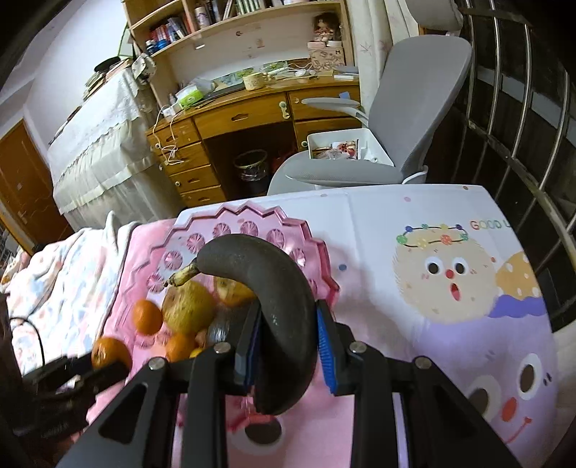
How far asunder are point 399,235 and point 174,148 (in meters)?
1.223

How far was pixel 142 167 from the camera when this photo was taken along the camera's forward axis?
1077mm

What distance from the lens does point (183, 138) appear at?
989 mm

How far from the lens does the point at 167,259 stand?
0.947 ft

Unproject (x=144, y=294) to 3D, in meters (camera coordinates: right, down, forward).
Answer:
(-0.202, 0.065, 0.257)

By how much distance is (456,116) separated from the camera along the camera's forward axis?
47.2 centimetres

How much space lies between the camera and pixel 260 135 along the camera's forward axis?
4.504ft

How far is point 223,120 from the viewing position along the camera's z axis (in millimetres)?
921

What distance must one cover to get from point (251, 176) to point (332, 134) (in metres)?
0.755

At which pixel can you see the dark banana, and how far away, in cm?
(266, 288), 11.4 cm

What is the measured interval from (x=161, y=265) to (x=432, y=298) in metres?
0.371

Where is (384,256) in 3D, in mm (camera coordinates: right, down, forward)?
(130, 11, 279)

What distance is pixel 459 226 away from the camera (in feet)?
0.916

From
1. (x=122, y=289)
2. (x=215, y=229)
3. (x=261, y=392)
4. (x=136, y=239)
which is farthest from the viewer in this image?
(x=136, y=239)

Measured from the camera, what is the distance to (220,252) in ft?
0.460

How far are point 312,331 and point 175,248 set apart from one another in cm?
26.6

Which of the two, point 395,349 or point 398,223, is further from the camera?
point 398,223

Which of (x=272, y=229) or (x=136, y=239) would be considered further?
(x=136, y=239)
